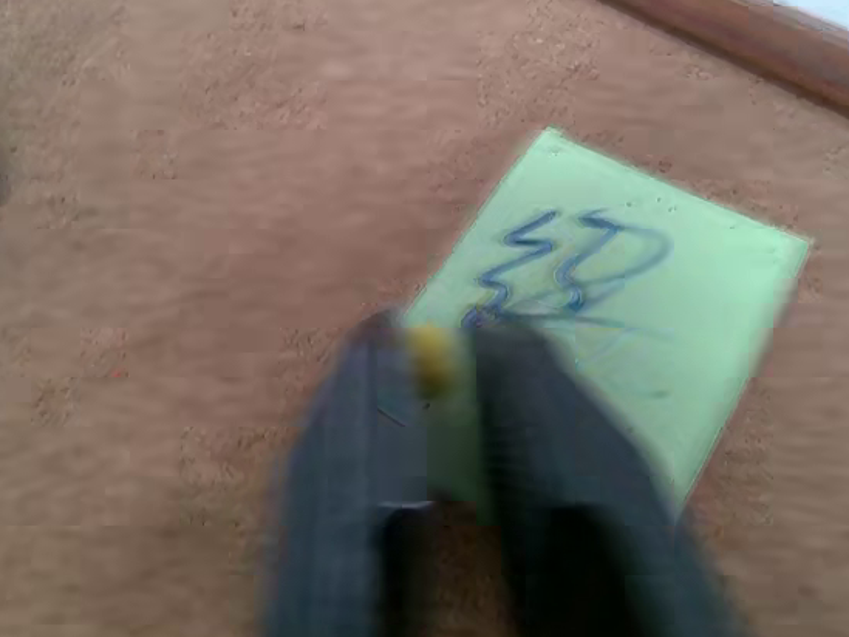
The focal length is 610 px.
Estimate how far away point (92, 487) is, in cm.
10.1
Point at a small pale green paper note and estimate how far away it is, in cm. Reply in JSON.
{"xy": [661, 288], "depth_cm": 10.9}
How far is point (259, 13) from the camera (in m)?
0.164
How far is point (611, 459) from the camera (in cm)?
6.8
